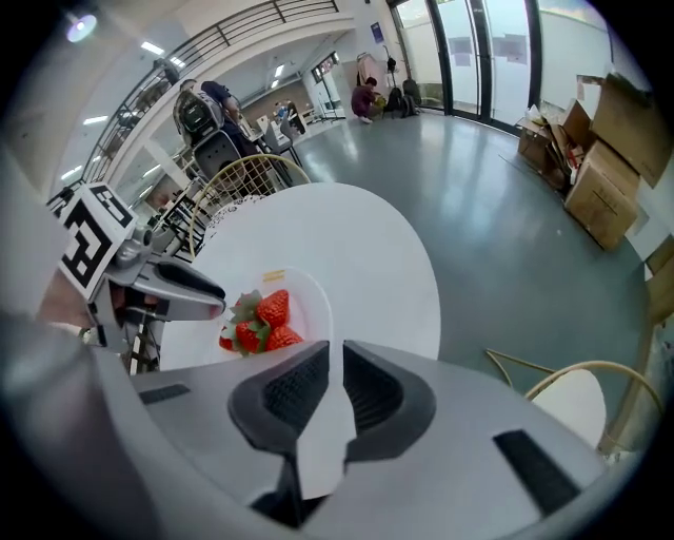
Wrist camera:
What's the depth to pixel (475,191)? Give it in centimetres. 97.2 centimetres
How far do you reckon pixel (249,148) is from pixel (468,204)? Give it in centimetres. 175.6 centimetres
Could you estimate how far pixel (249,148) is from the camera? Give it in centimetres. 102.4 centimetres
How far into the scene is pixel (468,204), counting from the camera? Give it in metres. 0.934 metres
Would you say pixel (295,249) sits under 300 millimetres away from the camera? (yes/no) Yes
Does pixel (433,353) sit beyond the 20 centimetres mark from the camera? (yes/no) No
